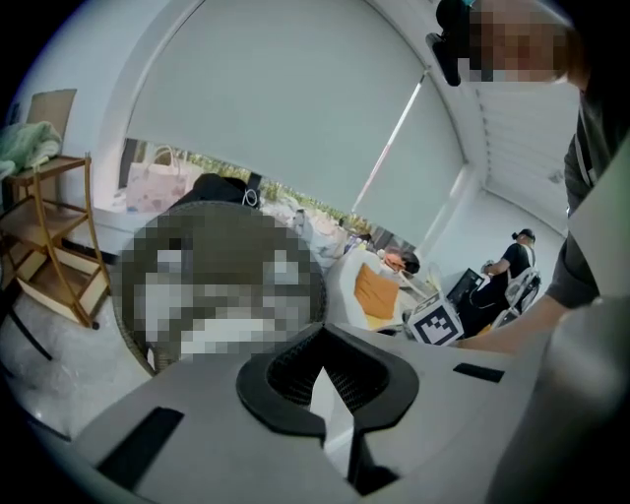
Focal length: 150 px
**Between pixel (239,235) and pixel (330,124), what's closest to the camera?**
pixel (239,235)

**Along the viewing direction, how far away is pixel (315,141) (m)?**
0.830

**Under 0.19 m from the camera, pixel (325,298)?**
No

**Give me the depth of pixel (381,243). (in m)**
1.744

